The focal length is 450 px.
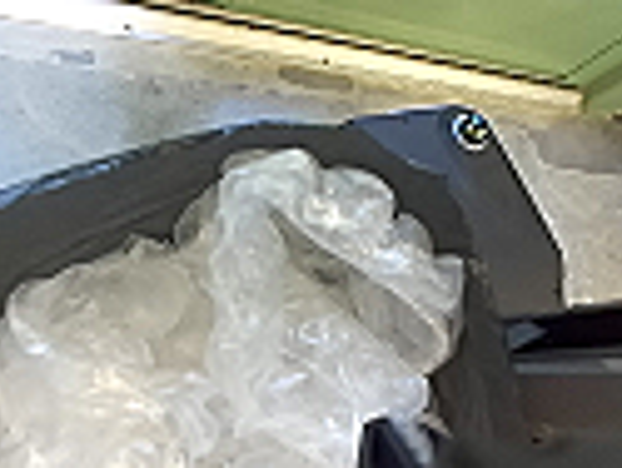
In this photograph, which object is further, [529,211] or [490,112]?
[490,112]

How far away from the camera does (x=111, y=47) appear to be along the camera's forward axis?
2.515 ft

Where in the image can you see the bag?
[301, 331]

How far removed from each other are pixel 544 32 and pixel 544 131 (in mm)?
235

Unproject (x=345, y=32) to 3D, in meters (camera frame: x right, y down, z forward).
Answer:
(0.074, -0.428, 0.956)

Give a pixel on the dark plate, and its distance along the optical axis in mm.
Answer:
(510,226), 575 mm

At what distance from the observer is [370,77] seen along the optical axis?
0.96 m

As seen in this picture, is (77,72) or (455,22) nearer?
(77,72)

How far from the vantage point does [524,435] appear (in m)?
0.20

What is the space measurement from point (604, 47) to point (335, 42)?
73.0cm

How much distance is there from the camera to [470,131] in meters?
0.62

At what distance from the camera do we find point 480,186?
58.1 centimetres

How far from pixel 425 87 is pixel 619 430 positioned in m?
0.92

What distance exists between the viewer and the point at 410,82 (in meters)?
1.00

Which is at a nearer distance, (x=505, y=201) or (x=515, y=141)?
(x=505, y=201)

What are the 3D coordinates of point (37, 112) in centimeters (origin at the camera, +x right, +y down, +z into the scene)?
(-42.4, -18.9, 70.1)

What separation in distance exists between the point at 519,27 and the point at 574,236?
1.674ft

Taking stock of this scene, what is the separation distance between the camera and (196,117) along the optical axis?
0.79 m

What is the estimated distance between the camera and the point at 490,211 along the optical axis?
57.1 cm
